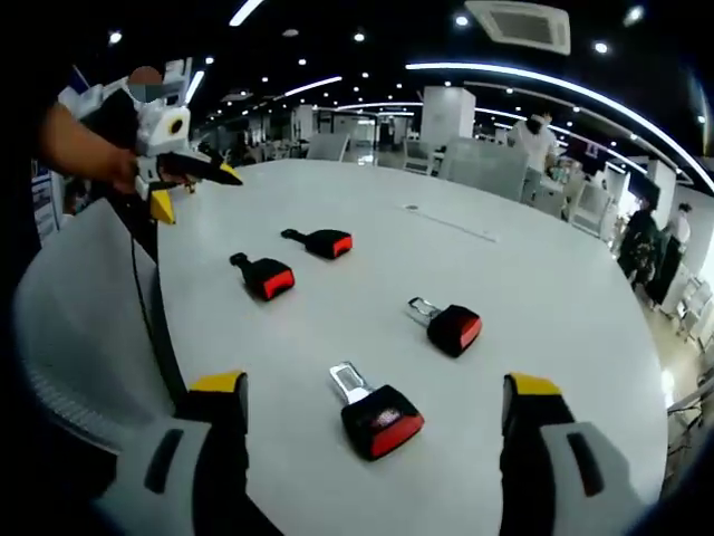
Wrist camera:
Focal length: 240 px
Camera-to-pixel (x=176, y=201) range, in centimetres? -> 74.2
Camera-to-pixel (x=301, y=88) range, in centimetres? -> 465.8
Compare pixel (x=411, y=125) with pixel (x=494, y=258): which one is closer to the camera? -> pixel (x=494, y=258)
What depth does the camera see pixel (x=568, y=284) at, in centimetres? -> 34.3
